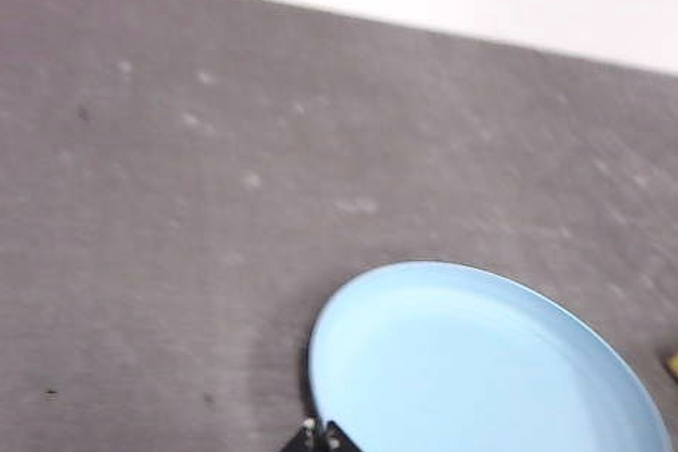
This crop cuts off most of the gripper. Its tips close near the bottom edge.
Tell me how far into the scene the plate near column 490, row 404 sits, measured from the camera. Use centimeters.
Approx. 38 cm
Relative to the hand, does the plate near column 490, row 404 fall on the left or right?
Right
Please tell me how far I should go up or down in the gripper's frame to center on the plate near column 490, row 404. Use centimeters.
11 cm down
